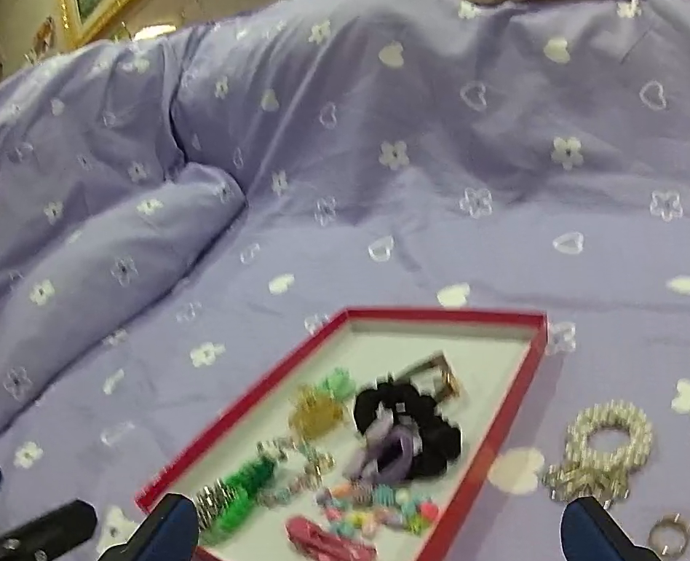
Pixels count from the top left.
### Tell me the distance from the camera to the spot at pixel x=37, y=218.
Around 69.4 cm.

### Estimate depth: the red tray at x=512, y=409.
The camera is 27.2 cm from the red tray at x=512, y=409.

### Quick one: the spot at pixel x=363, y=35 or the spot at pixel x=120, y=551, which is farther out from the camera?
It would be the spot at pixel x=363, y=35.

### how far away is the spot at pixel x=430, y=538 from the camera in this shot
About 17.7 cm from the camera.

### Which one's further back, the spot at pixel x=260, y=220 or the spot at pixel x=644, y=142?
The farther one is the spot at pixel x=260, y=220.

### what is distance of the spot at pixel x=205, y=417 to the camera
Depth: 38.4 cm.

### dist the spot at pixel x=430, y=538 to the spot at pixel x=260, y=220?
Around 67.9 cm.

